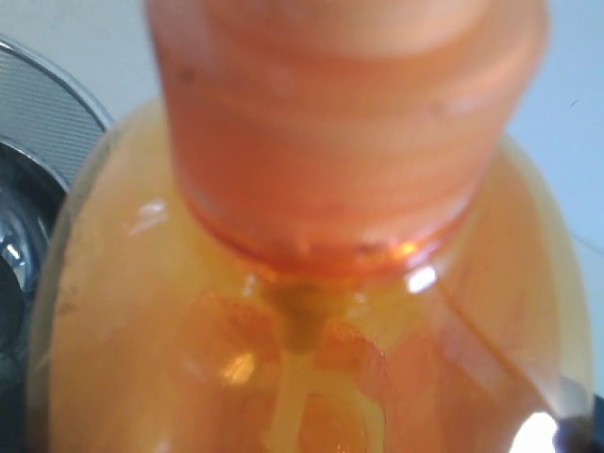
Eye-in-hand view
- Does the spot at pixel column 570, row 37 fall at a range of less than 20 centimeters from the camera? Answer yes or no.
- No
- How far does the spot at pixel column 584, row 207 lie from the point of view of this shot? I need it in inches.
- Approximately 15.3 inches
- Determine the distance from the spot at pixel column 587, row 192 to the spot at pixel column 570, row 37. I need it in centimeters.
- Approximately 12.9 centimeters
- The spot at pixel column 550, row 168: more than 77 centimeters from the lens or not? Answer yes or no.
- No
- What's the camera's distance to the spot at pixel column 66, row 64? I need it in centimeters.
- Approximately 30.9 centimeters
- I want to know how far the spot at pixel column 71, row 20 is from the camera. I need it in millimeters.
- Approximately 331 millimeters
